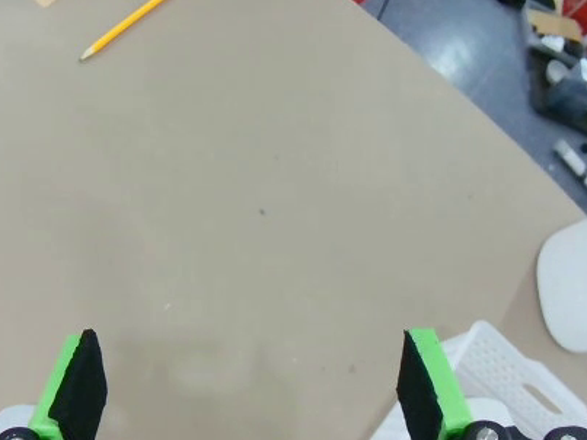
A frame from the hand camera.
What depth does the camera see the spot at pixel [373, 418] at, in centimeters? 42.4 cm
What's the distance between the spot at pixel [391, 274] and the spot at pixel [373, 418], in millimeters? 127 mm
